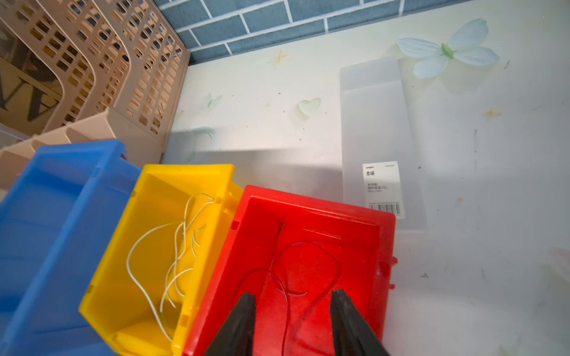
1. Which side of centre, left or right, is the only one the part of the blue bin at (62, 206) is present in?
left
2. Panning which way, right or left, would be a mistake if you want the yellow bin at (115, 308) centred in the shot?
right
